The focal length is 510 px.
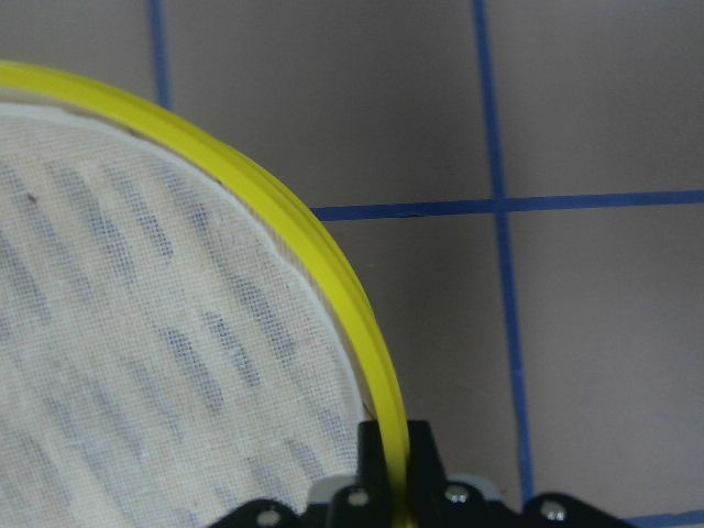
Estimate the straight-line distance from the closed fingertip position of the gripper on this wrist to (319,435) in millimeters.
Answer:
24

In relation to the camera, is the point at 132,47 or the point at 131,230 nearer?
the point at 131,230

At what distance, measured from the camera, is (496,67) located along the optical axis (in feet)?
1.239

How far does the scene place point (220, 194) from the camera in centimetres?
15.0

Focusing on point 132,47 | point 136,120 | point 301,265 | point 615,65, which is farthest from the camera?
point 615,65

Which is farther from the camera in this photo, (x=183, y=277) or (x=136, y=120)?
(x=183, y=277)

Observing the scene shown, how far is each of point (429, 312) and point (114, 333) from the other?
0.789ft

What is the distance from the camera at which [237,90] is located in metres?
0.361

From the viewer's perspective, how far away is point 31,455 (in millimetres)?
162

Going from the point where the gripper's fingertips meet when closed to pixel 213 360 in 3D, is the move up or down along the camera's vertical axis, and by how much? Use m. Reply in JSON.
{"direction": "up", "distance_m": 0.029}

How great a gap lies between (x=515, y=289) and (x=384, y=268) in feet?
0.317

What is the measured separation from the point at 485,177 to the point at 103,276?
0.929 feet

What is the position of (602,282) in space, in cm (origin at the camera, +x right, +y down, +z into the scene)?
(17.9, 1.6, 37.4)

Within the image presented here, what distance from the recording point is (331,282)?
0.423 ft

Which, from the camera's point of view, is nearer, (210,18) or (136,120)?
(136,120)

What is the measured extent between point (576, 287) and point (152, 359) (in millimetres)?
309

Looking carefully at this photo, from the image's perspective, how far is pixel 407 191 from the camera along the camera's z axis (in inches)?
14.46

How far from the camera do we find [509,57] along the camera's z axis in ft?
1.242

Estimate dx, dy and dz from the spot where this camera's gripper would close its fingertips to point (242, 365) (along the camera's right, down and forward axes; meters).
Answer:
(-0.047, -0.027, 0.001)

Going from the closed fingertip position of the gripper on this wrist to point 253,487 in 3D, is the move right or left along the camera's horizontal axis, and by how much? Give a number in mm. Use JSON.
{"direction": "left", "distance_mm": 45}

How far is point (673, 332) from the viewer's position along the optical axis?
37.6 centimetres

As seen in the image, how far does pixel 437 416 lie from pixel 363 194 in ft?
0.545

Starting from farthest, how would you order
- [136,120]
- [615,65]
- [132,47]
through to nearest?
1. [615,65]
2. [132,47]
3. [136,120]

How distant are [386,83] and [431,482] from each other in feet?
1.012

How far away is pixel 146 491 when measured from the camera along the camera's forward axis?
16.4 centimetres

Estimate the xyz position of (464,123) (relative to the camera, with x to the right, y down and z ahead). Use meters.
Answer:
(0.078, -0.101, 0.373)

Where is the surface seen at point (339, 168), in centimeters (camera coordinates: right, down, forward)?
(-1.4, -6.6, 36.4)
